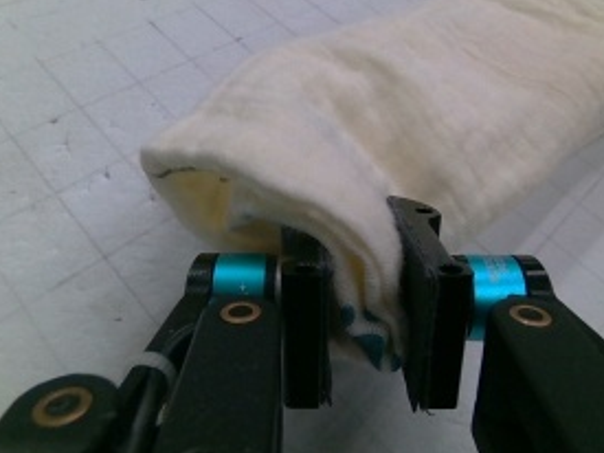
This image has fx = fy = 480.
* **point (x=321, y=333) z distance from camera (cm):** 7.9
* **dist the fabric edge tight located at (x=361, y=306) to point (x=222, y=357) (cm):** 3.4
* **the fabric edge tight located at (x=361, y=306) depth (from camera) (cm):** 8.9
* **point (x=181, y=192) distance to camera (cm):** 10.1
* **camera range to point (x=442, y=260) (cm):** 7.8
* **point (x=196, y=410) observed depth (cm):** 5.5
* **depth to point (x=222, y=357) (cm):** 6.3
